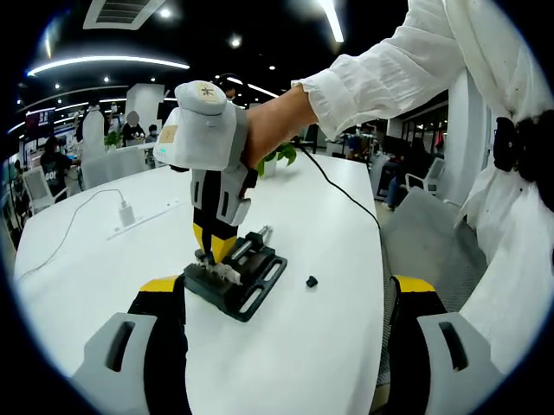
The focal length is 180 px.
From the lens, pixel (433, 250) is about 248 millimetres away.
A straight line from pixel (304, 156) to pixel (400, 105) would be 1567 millimetres long.
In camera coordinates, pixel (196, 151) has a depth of 129 millimetres.
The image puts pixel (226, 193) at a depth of 184 millimetres.
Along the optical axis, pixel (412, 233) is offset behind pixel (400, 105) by 170 millimetres.
